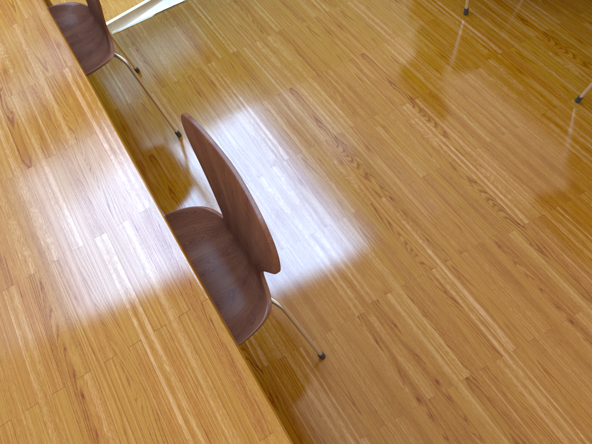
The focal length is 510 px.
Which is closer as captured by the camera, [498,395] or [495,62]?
[498,395]

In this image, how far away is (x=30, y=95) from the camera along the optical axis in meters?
1.22

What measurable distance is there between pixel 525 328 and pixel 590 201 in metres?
0.47

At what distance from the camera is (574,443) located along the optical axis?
126cm

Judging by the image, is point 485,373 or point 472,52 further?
point 472,52

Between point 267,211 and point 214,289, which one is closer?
point 214,289

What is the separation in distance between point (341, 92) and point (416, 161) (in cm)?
40

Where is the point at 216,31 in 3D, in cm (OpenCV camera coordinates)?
(-33, -80, 214)

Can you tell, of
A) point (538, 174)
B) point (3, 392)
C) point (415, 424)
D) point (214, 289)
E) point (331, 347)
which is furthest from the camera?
point (538, 174)

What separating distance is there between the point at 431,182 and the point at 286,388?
79cm

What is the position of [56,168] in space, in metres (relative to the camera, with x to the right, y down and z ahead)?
(-0.51, -0.11, 1.10)

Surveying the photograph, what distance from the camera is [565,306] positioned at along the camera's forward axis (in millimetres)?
1418

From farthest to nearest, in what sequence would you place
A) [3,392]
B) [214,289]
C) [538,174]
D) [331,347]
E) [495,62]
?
[495,62] > [538,174] > [331,347] > [214,289] > [3,392]

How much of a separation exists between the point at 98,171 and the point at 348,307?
31.1 inches

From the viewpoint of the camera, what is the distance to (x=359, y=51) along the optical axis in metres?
1.98

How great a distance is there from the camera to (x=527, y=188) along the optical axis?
1.60m

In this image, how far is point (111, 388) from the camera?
0.86 metres

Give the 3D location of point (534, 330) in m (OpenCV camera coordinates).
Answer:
(0.65, 0.30, 1.40)

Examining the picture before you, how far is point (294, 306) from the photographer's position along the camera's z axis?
1.52 m

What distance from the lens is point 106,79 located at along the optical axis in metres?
2.09

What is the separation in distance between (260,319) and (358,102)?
1.04 metres

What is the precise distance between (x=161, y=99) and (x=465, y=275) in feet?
4.26

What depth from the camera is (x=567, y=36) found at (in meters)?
1.88
